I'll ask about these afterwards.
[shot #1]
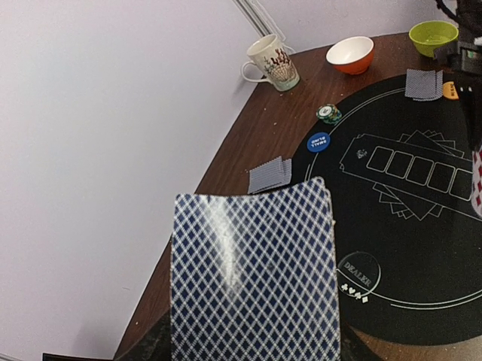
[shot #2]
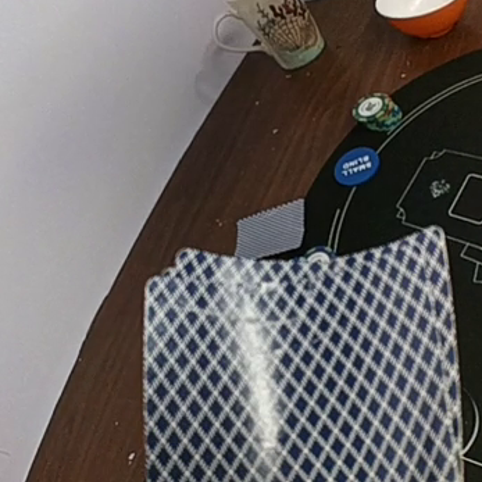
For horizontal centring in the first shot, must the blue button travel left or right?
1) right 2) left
2
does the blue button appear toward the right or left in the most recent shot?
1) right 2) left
1
